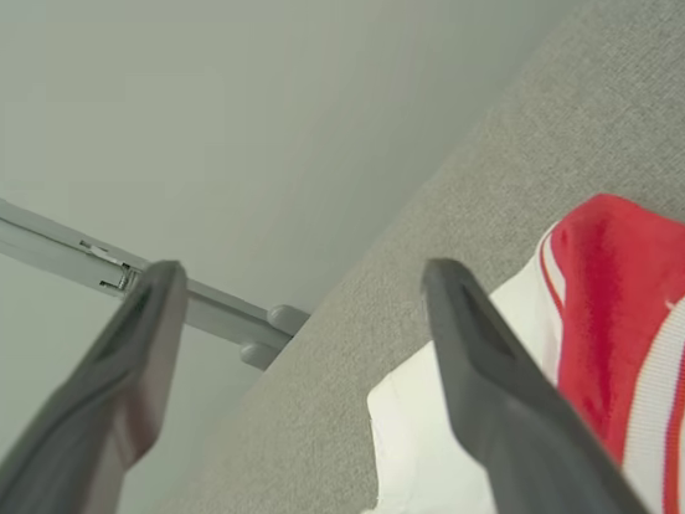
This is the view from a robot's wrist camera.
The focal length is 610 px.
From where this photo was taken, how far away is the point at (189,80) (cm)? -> 51.8 cm
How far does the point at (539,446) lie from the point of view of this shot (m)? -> 0.075 m
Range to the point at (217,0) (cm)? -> 48.2 cm
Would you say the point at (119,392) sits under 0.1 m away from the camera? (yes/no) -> yes
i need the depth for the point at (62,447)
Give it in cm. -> 6.9 cm
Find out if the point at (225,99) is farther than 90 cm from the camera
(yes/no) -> no
